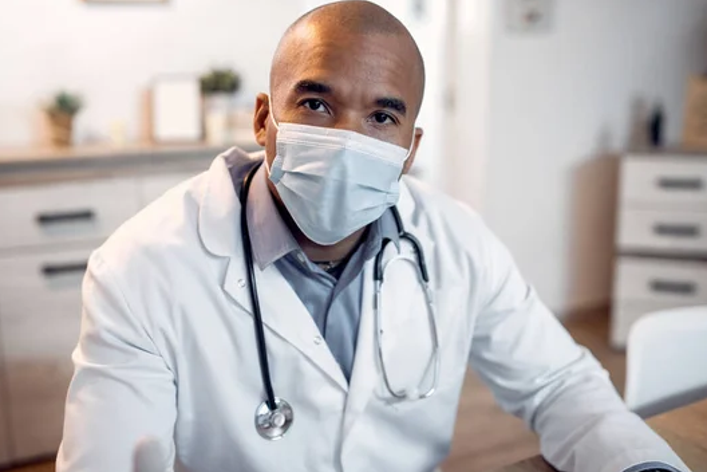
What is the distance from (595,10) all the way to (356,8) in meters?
2.47

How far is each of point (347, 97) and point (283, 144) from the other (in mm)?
113

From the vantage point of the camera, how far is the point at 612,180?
11.4ft

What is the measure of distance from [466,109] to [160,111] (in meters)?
1.26

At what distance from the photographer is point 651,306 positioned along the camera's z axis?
10.1 feet

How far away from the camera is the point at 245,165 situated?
1.26 meters

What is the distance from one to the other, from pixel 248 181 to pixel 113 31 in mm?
1668

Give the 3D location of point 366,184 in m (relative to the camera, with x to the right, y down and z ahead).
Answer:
(0.02, -0.07, 1.05)

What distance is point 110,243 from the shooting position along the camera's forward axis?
3.64ft

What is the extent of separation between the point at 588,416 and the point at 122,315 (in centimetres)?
68

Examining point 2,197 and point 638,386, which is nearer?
point 638,386

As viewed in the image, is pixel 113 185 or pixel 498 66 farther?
pixel 498 66

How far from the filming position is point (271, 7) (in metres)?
2.83

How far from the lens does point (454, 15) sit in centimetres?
320

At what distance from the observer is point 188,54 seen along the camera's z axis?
2729 millimetres

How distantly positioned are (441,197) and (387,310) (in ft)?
0.88

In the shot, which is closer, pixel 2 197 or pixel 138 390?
pixel 138 390

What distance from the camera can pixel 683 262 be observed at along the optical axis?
303 centimetres

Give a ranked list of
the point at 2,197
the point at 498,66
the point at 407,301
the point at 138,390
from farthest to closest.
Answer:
the point at 498,66 > the point at 2,197 > the point at 407,301 > the point at 138,390

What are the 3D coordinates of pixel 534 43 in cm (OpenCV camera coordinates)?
(74, -78, 310)

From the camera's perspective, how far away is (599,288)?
3615mm

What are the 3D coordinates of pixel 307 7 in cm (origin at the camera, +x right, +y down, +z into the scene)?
(-18, -89, 294)

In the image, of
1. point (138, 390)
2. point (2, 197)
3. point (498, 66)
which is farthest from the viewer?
point (498, 66)
